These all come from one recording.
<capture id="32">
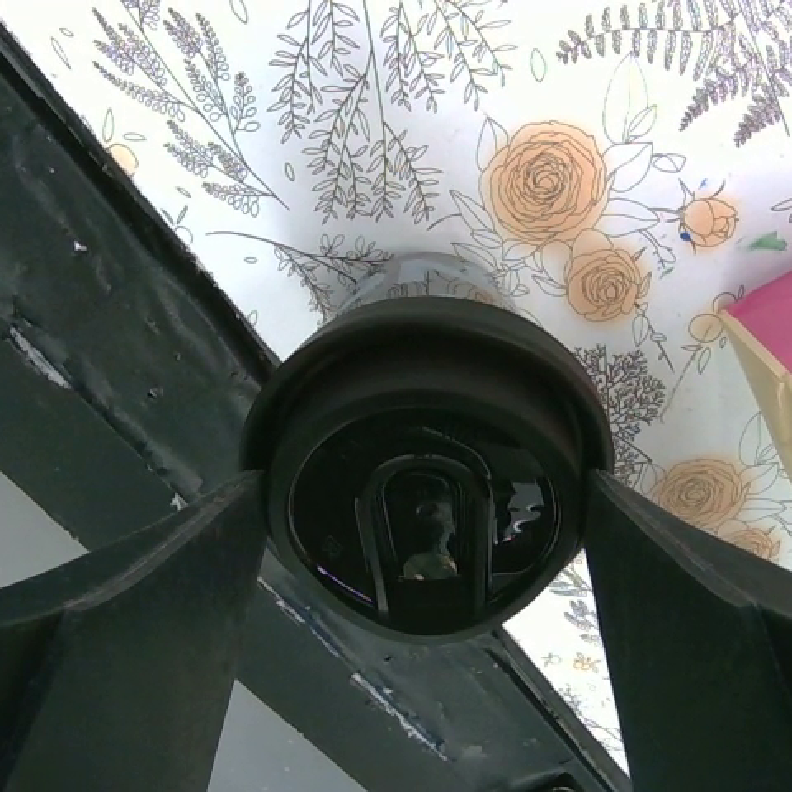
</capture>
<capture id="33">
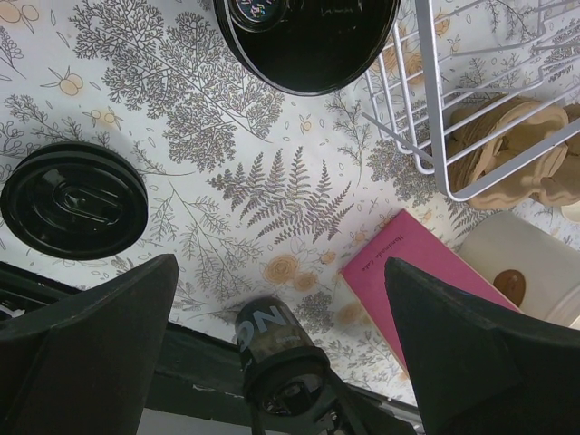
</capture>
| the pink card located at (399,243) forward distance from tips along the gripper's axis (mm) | 149 |
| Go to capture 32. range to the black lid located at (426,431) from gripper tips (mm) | 21 |
